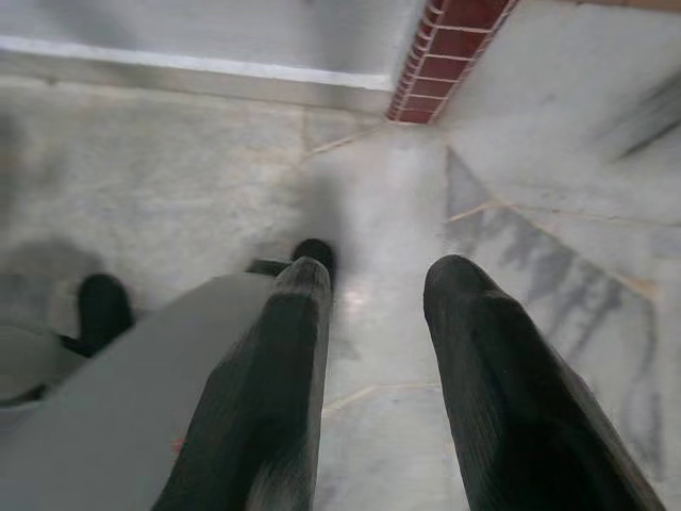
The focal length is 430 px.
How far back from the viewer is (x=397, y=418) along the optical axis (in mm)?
634

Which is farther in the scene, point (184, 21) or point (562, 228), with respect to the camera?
point (562, 228)

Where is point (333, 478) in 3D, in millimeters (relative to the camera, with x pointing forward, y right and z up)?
(632, -8, -333)

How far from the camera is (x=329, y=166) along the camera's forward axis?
638mm

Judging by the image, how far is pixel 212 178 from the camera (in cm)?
63.8

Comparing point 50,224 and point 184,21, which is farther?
point 50,224

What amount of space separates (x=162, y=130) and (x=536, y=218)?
569 millimetres

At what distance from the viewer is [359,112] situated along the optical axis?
63.4 cm

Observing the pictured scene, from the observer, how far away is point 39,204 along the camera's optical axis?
0.638 meters

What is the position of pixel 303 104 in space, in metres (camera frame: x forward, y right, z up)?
(0.633, -0.051, 0.213)

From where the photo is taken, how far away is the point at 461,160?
0.639 m

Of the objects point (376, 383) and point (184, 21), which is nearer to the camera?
point (184, 21)

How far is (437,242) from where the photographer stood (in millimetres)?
639

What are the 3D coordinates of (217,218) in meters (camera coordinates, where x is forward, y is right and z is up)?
(0.638, -0.178, 0.047)

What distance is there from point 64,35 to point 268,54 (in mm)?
244

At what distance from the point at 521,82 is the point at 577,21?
0.119 metres

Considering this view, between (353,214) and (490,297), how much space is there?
22.30 inches

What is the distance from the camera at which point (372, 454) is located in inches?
24.91

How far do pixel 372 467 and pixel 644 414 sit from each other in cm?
41.2

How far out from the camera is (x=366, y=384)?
63.6 centimetres

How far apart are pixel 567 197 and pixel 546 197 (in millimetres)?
32
